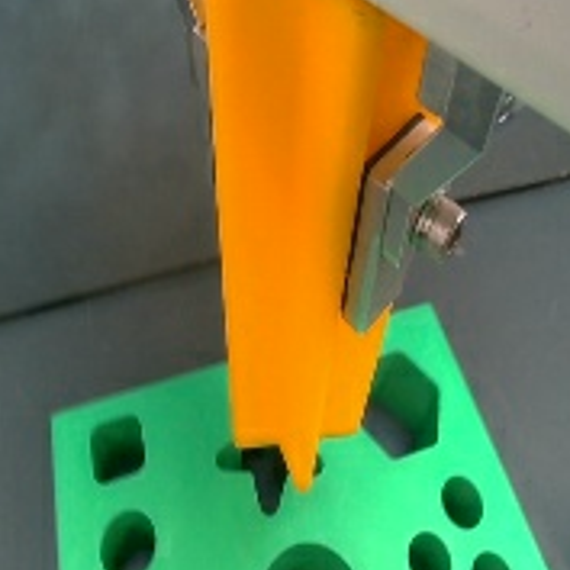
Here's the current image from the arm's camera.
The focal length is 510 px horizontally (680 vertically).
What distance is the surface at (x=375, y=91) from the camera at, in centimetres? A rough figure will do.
Approximately 10cm.
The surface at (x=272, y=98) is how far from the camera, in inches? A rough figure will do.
Somewhere near 4in.
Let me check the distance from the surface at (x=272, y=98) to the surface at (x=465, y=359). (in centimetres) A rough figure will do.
Just about 30cm.
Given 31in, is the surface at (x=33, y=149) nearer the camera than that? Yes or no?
yes
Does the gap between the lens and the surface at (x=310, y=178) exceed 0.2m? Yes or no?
no
